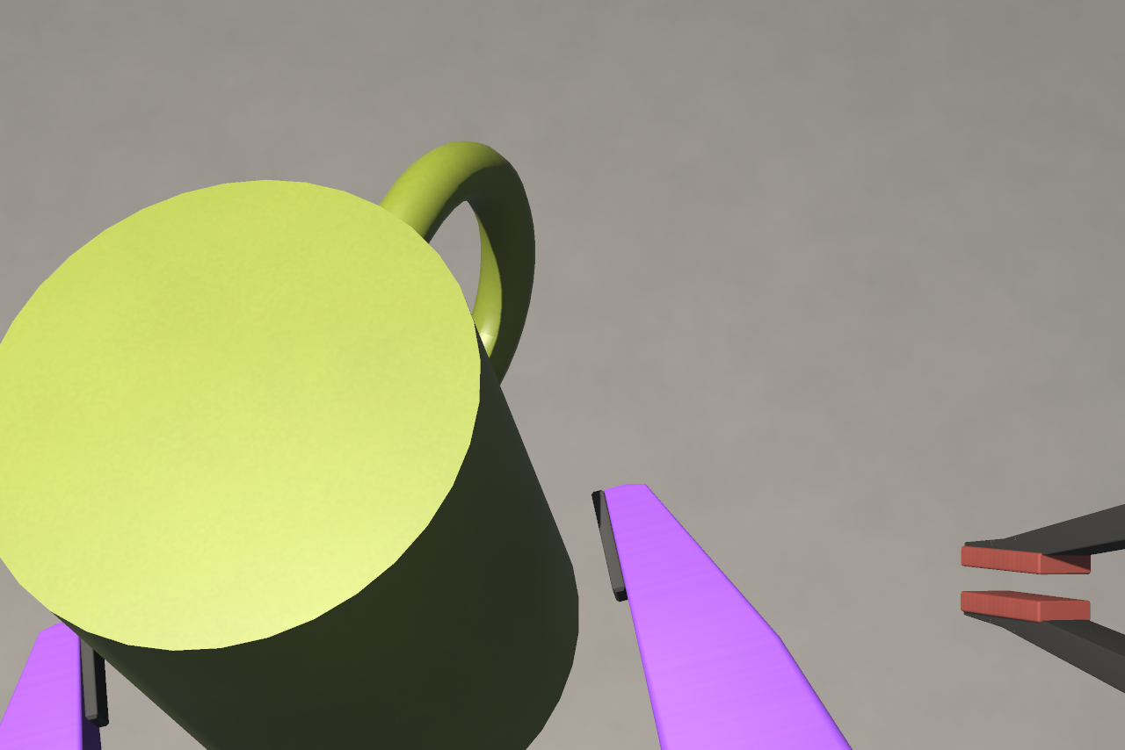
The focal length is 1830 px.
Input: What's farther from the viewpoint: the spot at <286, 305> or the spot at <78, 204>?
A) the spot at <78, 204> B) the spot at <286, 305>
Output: A
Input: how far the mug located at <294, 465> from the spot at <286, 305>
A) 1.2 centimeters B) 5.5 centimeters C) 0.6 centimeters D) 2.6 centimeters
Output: D
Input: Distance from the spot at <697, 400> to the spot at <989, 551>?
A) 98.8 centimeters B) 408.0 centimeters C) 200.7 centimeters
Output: A
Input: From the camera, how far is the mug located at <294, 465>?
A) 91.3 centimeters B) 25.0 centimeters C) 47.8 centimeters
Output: B
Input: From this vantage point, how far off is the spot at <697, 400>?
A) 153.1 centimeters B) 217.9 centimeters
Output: A
